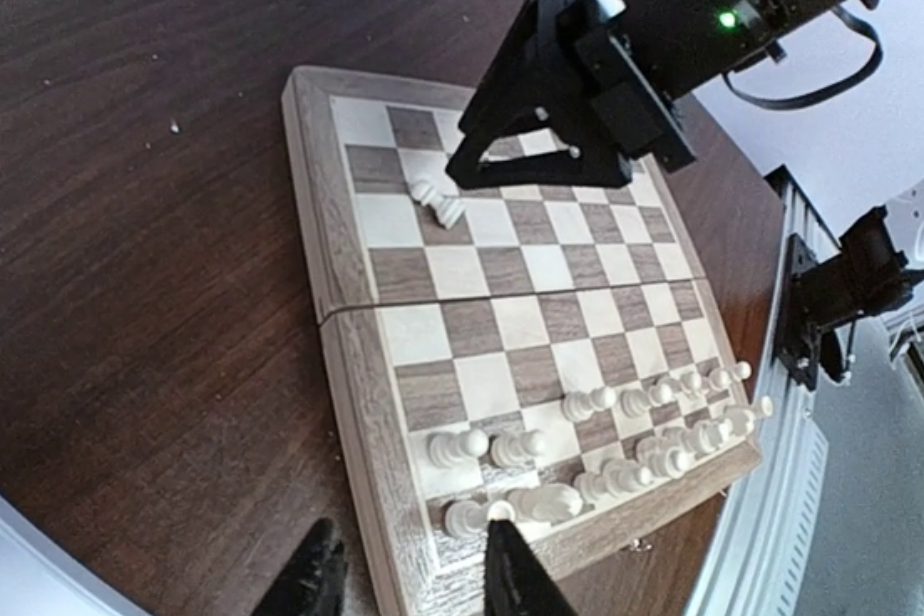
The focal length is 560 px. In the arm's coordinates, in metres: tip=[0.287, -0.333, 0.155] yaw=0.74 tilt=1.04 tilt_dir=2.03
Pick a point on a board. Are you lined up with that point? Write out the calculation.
Board: pixel (556, 293)
Where the gripper would land if lowered straight down: (268, 548)
Gap right in the image ≈ 0.139 m
Gap up in the image ≈ 0.136 m
Image right, in the arm's axes = (cos(yaw), sin(yaw)) = (cos(0.74), sin(0.74)) = (0.738, 0.674)
Image up, in the arm's axes = (-sin(yaw), cos(yaw)) = (-0.674, 0.738)
Move = gap right · image right + gap up · image up = 0.139 · (0.738, 0.674) + 0.136 · (-0.674, 0.738) = (0.011, 0.194) m
Target = tip + move = (0.287, -0.333) + (0.011, 0.194) = (0.298, -0.139) m
Distance to move = √(0.011² + 0.194²) = 0.194 m
Lined up (within 0.02 m)? 0.194 ≥ 0.02, so no
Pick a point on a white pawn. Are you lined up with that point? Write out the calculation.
White pawn: pixel (449, 449)
Where the gripper would land if lowered straight down: (268, 548)
Gap right in the image ≈ 0.065 m
Gap up in the image ≈ 0.044 m
Image right, in the arm's axes = (cos(yaw), sin(yaw)) = (cos(0.74), sin(0.74)) = (0.738, 0.674)
Image up, in the arm's axes = (-sin(yaw), cos(yaw)) = (-0.674, 0.738)
Move = gap right · image right + gap up · image up = 0.065 · (0.738, 0.674) + 0.044 · (-0.674, 0.738) = (0.018, 0.076) m
Target = tip + move = (0.287, -0.333) + (0.018, 0.076) = (0.305, -0.257) m
Distance to move = √(0.018² + 0.076²) = 0.078 m
Lined up (within 0.02 m)? 0.078 ≥ 0.02, so no
